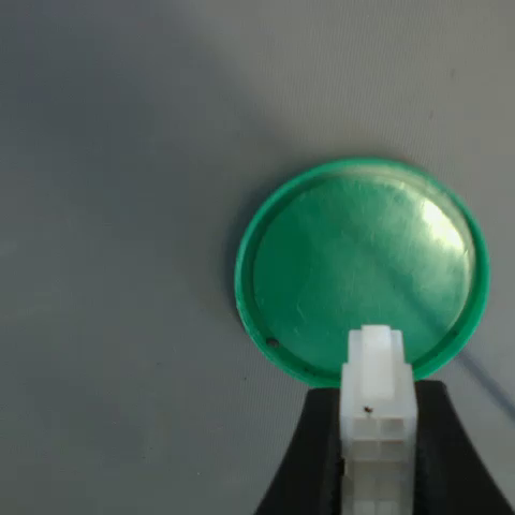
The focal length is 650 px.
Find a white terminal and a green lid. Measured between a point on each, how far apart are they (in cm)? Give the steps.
White terminal: pixel (378, 415), depth ≈ 9.8 cm
Green lid: pixel (361, 241), depth ≈ 21.6 cm
Difference in the image plane ≈ 2.9 cm
Depth difference = 21.6 − 9.8 = 11.8 cm
Distance = √(difference in the image plane² + depth difference²) = √(2.9² + 11.8²) = 12.2 cm
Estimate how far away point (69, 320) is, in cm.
21.6
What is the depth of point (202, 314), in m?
0.220
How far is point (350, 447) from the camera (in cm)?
10.0
